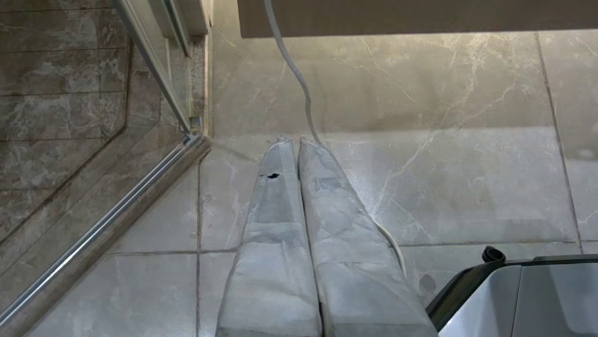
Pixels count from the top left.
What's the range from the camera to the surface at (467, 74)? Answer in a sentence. The surface at (467, 74) sits 28.3 in from the camera.
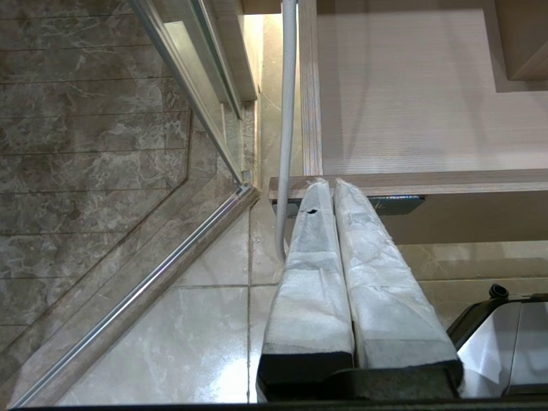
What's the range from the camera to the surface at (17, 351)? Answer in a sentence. The surface at (17, 351) sits 23.9 in from the camera.
